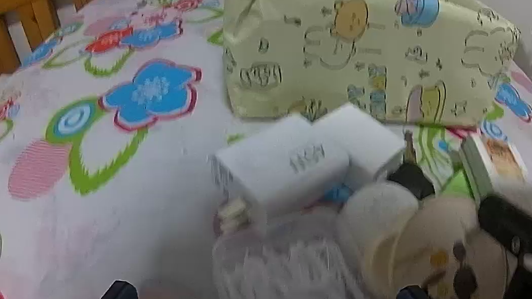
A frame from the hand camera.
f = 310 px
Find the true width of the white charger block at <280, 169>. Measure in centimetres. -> 6.2 cm
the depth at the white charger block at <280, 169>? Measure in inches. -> 5.8 in
